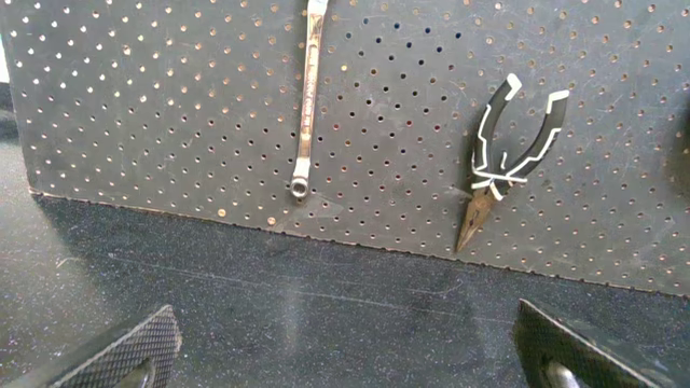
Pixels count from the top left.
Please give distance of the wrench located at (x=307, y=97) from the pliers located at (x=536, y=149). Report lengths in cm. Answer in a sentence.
That's roughly 19.3 cm.
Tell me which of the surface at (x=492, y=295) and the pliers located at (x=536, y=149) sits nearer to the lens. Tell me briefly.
The pliers located at (x=536, y=149).
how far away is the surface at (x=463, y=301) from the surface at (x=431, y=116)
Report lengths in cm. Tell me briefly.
Around 16.7 cm.
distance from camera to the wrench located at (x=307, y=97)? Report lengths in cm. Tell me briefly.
30.9 cm from the camera.
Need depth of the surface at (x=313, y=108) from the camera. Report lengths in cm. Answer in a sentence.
It's about 31.3 cm away.
